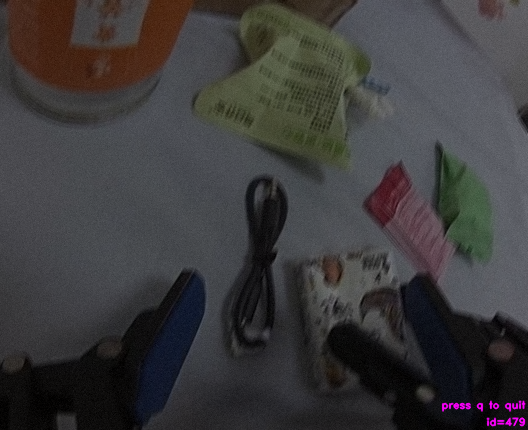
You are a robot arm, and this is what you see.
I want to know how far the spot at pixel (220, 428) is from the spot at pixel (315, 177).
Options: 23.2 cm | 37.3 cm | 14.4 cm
14.4 cm
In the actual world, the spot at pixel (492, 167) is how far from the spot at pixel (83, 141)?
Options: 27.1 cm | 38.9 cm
38.9 cm
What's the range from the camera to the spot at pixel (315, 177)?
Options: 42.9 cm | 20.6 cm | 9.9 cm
20.6 cm
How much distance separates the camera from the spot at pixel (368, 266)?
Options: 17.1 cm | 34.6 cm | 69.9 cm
17.1 cm
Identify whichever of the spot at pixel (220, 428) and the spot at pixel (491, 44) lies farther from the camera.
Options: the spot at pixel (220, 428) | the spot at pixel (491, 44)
the spot at pixel (491, 44)
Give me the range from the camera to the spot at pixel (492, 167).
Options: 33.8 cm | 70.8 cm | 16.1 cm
33.8 cm
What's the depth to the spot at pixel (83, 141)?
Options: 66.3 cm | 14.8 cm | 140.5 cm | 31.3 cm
14.8 cm
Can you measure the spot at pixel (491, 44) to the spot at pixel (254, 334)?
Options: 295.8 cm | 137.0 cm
137.0 cm
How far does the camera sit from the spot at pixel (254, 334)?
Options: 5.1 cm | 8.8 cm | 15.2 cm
15.2 cm
